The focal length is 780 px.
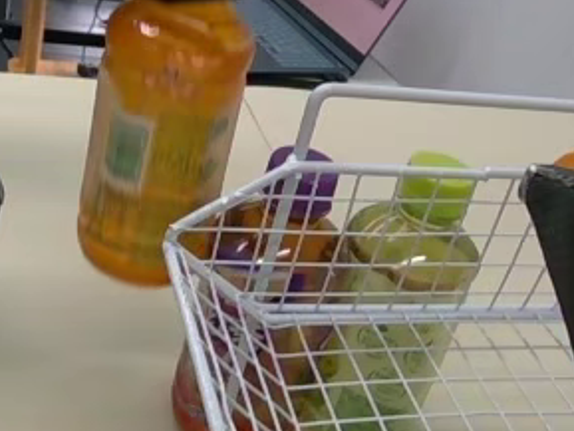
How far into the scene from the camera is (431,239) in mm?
322

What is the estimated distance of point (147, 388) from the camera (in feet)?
1.35

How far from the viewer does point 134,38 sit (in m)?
0.26

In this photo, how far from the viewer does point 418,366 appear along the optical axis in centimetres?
36.2

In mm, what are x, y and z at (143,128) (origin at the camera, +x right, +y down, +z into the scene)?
(-51, -31, 273)

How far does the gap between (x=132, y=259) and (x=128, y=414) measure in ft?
0.40

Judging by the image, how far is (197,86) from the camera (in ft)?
0.87

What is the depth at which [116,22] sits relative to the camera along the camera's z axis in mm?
269

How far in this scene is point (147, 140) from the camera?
0.28 metres

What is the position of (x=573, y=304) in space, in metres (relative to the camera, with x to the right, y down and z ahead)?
(0.034, 0.010, 0.099)

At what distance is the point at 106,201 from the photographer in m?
0.29

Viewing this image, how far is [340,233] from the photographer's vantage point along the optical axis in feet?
1.04

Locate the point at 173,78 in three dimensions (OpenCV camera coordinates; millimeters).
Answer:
(-39, -47, 261)
